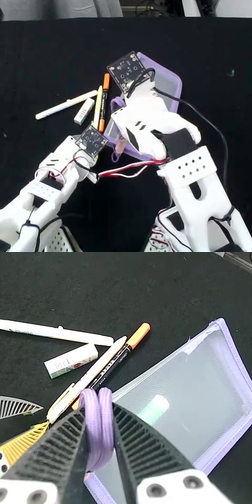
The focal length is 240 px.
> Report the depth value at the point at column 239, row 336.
about 0.318 meters
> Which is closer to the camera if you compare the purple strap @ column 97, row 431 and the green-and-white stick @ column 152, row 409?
the purple strap
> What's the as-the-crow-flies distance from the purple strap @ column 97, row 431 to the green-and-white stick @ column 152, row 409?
about 0.161 meters
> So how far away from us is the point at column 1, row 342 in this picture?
about 0.283 meters
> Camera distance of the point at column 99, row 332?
about 0.299 meters
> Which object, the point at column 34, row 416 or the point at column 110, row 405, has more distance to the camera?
the point at column 34, row 416
